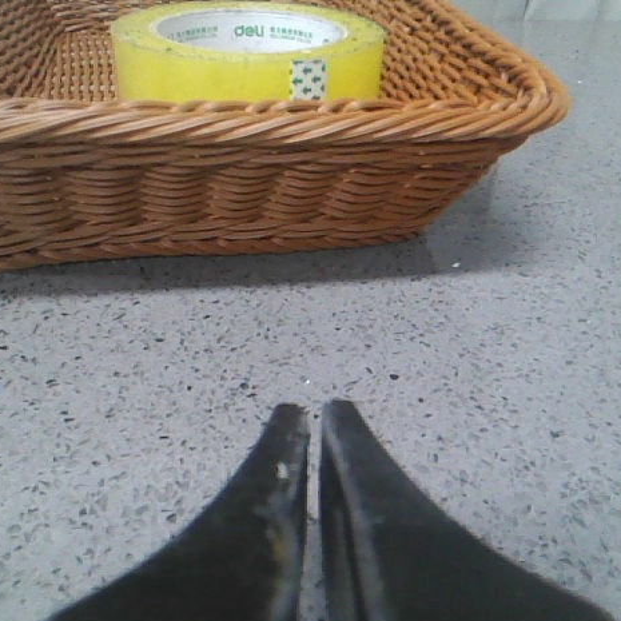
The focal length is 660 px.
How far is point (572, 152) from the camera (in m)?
0.348
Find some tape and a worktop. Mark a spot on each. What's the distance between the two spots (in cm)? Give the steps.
Tape: at (247, 54), depth ≈ 22.7 cm
Worktop: at (578, 347), depth ≈ 21.3 cm
Gap in the image plane ≈ 14.7 cm
Depth gap = 22.7 - 21.3 = 1.4 cm
Total distance = sqrt(gap in the image plane^2 + depth gap^2) = sqrt(14.7^2 + 1.4^2) = 14.8 cm
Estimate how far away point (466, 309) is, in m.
0.226
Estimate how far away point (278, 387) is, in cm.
19.0
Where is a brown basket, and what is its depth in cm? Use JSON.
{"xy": [218, 187], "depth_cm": 20.5}
